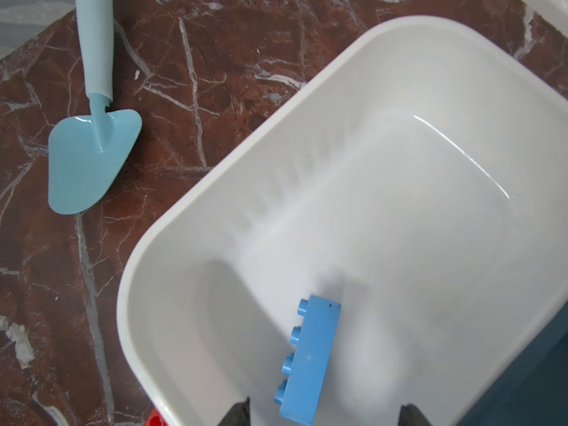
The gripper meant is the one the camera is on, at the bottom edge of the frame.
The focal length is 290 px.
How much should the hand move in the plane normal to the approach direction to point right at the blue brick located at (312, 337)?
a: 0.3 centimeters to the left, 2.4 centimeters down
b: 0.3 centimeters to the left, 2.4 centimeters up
a
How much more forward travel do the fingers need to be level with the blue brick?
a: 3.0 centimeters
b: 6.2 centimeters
b
